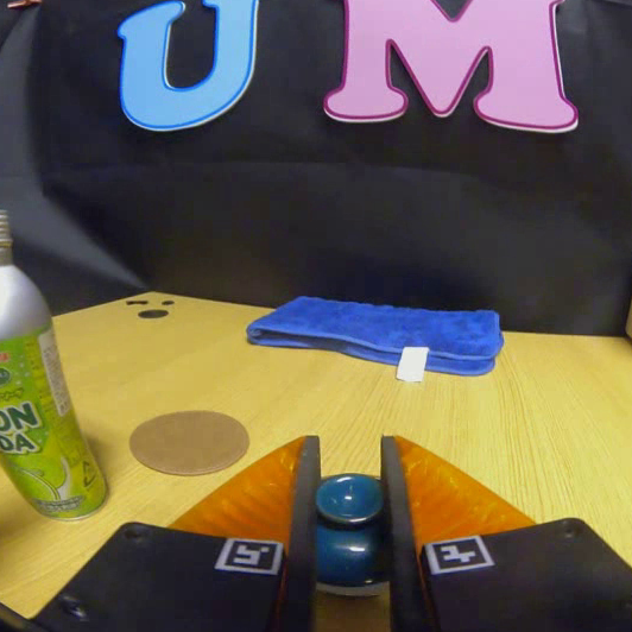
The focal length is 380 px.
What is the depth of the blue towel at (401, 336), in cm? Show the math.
Physical size ≈ 35.0 cm
Edges: (250, 325), (501, 344)
Size in pixels = sqrt((501 - 250)^2 + (344 - 325)^2) = 252 px
Depth = focal length * physical size / size in pixels = 380 * 35.0 / 252 = 52.8 cm
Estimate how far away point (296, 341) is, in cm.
51.9
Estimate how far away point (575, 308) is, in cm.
55.4
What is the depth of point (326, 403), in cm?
35.5
